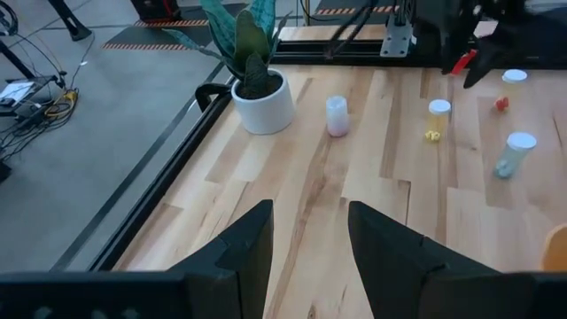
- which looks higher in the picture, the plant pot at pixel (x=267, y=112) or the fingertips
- The plant pot at pixel (x=267, y=112) is higher in the picture.
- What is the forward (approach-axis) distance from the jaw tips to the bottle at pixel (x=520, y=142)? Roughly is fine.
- Around 217 millimeters forward.
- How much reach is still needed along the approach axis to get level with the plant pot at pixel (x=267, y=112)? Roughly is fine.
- Roughly 373 millimeters ahead of the tips.
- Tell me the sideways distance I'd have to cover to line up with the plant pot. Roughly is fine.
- Best guess: 43 millimeters left.
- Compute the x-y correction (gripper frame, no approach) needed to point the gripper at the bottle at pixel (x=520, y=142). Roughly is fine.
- Shift 257 millimeters right and 34 millimeters down.
